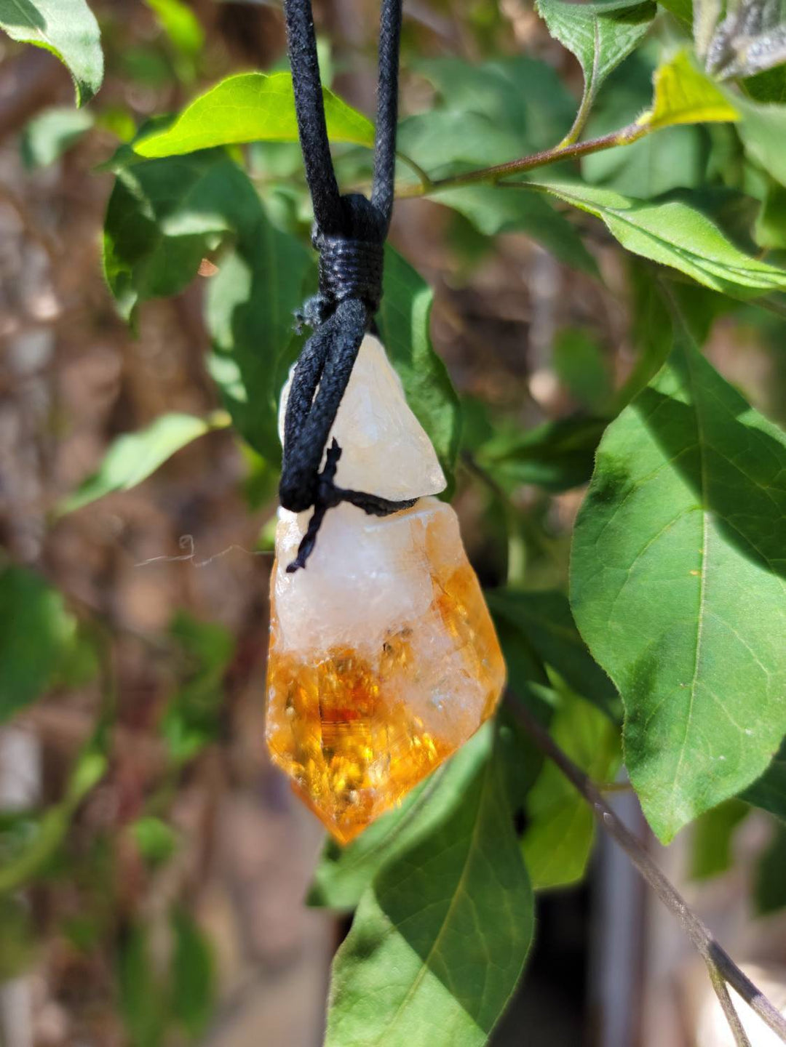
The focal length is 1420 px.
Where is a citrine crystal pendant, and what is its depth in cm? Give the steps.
Position in the image: (376, 621)
Opposite edges: (351, 839), (380, 345)
Apparent span = sqrt((380 - 351)^2 + (839 - 345)^2) = 495 px
Real span: about 4.3 cm
Depth = focal length * real span / apparent span = 1420 * 4.3 / 495 = 12.3 cm
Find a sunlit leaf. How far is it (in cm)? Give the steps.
Position in the image: (252, 116)
Opposite edges: (135, 144), (364, 116)
Apparent span = sqrt((364 - 135)^2 + (144 - 116)^2) = 231 px
Real span: about 2.1 cm
Depth = focal length * real span / apparent span = 1420 * 2.1 / 231 = 12.9 cm
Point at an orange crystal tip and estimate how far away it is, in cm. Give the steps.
Position in the image: (386, 691)
Opposite edges: (307, 801), (474, 575)
Apparent span = sqrt((474 - 307)^2 + (801 - 575)^2) = 281 px
Real span: about 2.5 cm
Depth = focal length * real span / apparent span = 1420 * 2.5 / 281 = 12.6 cm
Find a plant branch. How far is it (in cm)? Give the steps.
Position in the image: (530, 161)
Opposite edges: (398, 195), (648, 130)
Apparent span = sqrt((648 - 398)^2 + (195 - 130)^2) = 258 px
Real span: about 2.4 cm
Depth = focal length * real span / apparent span = 1420 * 2.4 / 258 = 13.2 cm
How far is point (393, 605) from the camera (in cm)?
12.3
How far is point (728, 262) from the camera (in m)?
0.12
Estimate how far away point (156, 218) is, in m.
0.15
